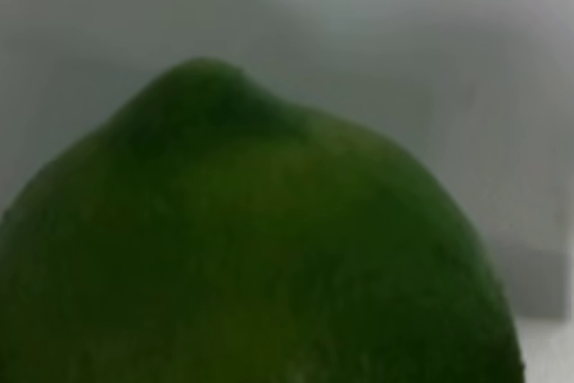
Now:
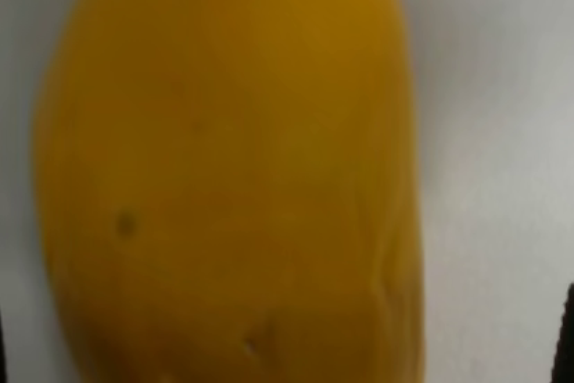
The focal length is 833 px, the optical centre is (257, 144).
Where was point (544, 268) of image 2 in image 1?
out of view
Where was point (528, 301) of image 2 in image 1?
out of view
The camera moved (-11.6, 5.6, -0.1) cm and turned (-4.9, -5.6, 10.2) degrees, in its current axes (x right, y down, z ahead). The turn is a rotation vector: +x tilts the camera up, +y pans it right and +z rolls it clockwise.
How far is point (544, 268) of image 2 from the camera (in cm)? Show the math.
Same point in image 1: out of view, so can't triangulate
Depth by eye ≈ 16.9 cm
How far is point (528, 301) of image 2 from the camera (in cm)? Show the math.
Same point in image 1: out of view, so can't triangulate
Depth by eye ≈ 17.0 cm
